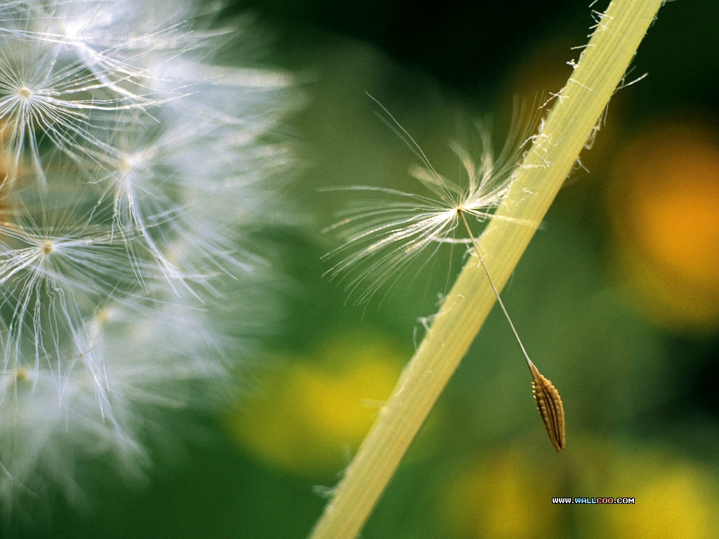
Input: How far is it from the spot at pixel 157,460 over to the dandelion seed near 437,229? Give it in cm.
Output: about 2.6 cm
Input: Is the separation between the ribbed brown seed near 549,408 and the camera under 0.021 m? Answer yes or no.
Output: no
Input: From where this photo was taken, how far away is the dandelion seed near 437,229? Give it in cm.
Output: about 3.5 cm
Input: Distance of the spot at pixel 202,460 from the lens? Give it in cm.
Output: about 5.1 cm
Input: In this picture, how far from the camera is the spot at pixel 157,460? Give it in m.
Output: about 0.051 m
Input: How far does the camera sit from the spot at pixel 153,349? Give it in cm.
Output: about 4.6 cm
